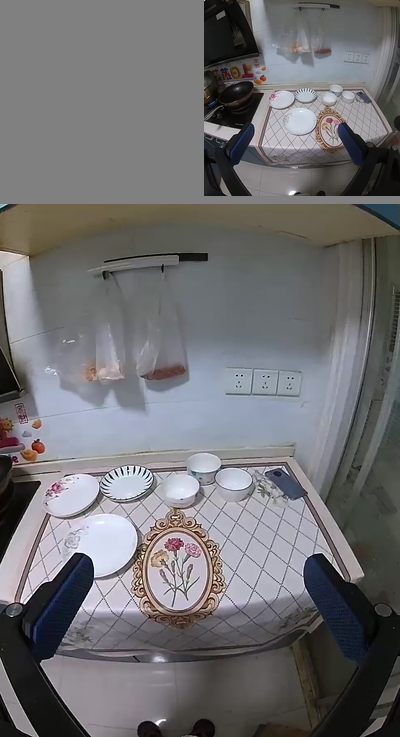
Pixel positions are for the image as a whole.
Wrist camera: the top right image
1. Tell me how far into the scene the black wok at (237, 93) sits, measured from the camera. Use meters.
Approximately 0.790 m.
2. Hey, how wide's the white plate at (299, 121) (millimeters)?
205 mm, roughly.
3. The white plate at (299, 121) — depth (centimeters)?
The depth is 62.9 cm.
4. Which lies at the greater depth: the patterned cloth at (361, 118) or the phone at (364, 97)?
I think the phone.
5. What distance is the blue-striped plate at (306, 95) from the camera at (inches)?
32.7 in or so.
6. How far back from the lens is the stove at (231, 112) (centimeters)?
That's 69.8 cm.
